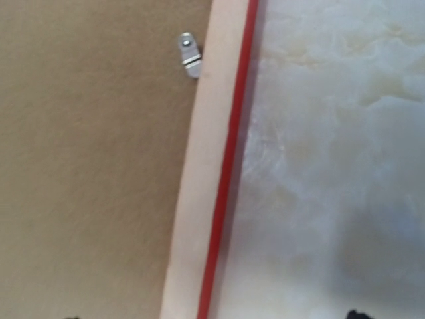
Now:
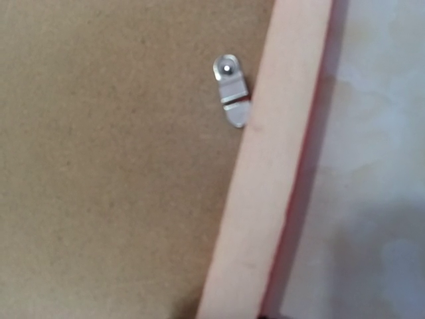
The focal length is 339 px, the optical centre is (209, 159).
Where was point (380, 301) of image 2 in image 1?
out of view
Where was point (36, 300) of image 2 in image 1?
out of view
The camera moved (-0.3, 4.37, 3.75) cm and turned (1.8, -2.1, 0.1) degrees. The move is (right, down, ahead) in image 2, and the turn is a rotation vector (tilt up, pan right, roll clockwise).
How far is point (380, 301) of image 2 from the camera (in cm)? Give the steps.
Match in image 1: out of view, so can't triangulate
Depth ~ 9.8 cm
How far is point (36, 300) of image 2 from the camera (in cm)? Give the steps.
Match in image 1: out of view, so can't triangulate
Depth ~ 12.5 cm
